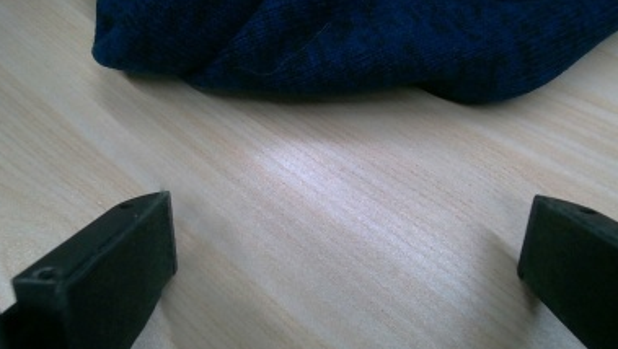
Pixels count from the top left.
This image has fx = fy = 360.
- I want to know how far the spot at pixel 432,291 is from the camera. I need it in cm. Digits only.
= 9.6
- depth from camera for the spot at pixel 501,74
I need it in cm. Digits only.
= 11.5
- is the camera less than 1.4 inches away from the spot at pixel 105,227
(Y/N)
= N
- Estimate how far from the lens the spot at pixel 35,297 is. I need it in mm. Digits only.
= 49
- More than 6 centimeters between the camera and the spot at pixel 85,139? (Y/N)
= Y
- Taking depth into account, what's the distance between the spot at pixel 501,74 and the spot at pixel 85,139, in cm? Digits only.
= 13.9
